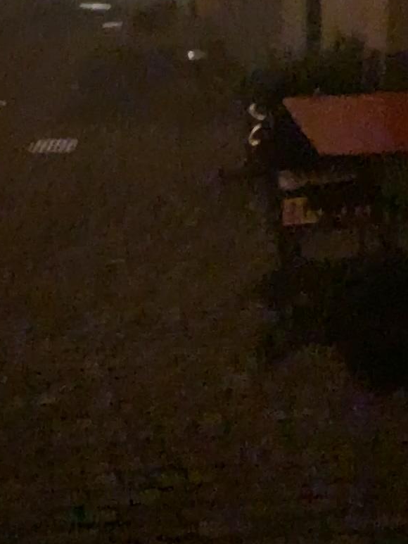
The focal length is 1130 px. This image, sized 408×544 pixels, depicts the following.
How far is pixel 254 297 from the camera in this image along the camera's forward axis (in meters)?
5.04

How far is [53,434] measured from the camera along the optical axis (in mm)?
3815

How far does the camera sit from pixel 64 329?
472 cm

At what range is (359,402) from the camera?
4.02m

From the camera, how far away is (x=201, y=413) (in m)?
3.97

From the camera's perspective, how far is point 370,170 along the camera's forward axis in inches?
182

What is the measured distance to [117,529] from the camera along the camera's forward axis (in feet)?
10.5
